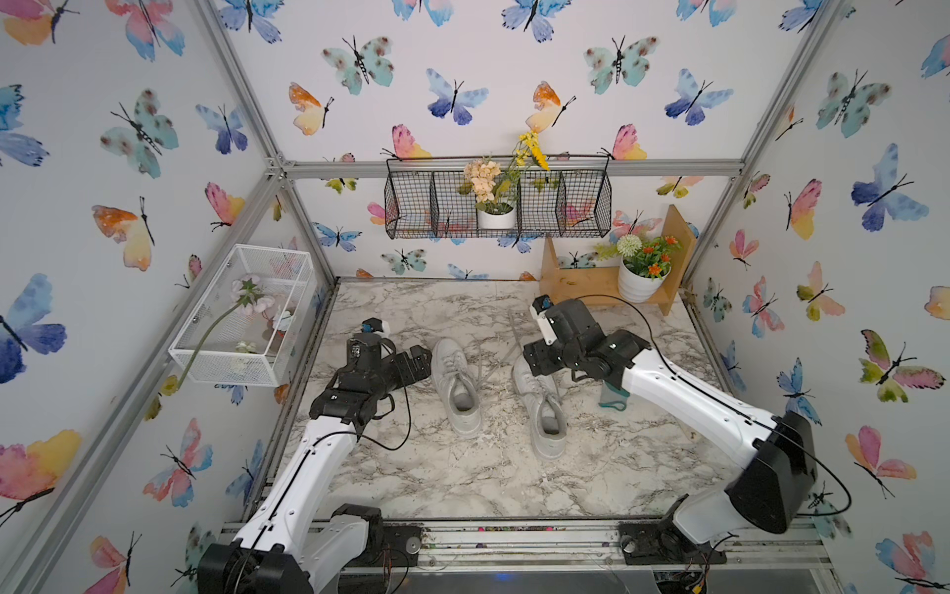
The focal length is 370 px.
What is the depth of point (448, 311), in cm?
115.5
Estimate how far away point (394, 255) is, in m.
1.197
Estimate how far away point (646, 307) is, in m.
1.158
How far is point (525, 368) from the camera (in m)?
0.955
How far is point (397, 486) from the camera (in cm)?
83.1
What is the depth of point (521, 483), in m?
0.834
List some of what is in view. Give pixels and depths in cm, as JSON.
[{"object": "white wire mesh basket", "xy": [266, 295], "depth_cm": 76.6}, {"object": "white pot orange flowers", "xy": [644, 264], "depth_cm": 99.9}]
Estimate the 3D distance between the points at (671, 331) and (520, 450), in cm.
58.4
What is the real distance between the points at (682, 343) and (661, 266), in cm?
25.7
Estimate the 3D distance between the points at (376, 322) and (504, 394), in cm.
40.3
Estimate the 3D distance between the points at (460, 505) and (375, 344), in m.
0.427
